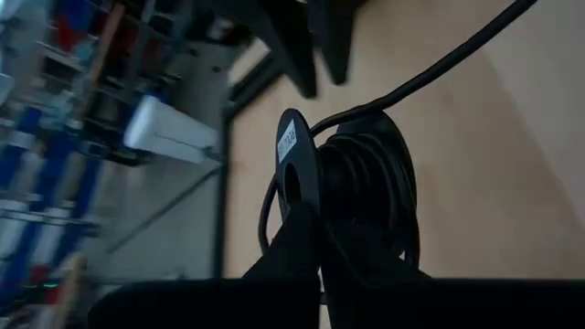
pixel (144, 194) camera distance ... 12 ft.
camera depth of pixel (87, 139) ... 11 ft.
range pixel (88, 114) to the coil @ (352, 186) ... 13 ft.
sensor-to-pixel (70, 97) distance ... 10 ft.
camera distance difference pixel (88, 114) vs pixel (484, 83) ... 10 ft.
